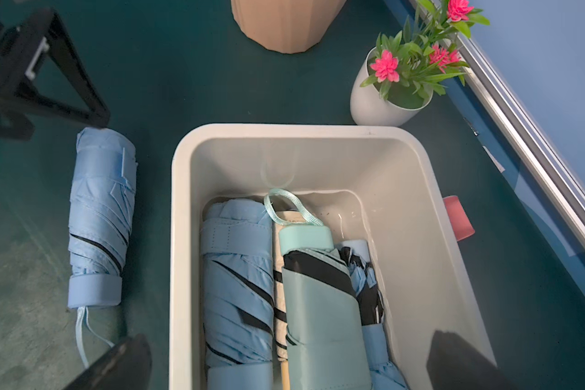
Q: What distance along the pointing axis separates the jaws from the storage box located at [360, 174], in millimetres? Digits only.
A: 236
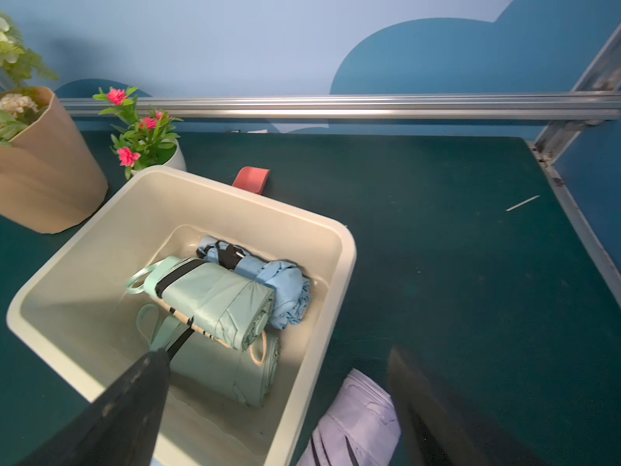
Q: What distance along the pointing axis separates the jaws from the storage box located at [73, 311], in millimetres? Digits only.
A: 171
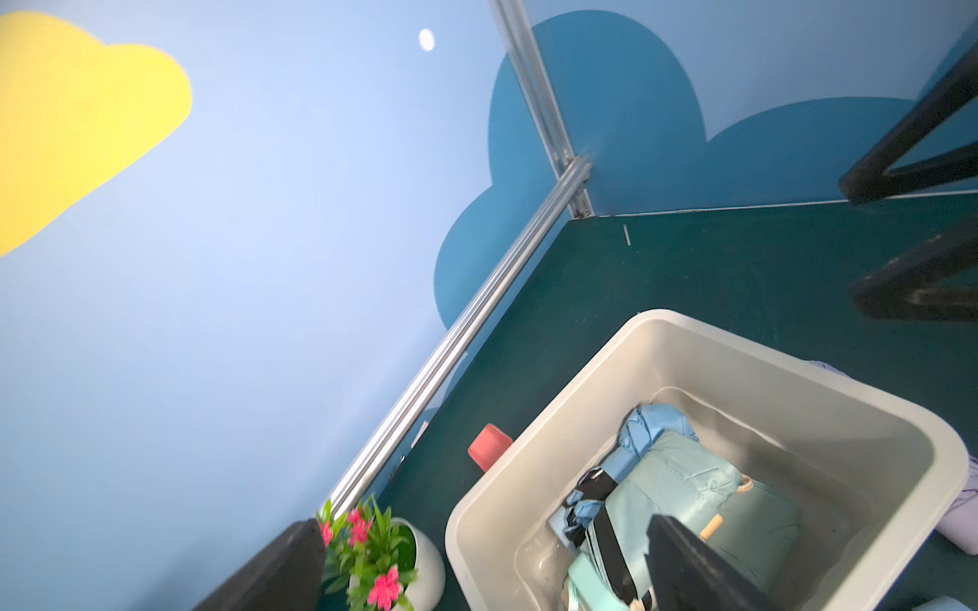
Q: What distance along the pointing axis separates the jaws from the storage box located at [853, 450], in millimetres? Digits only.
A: 120
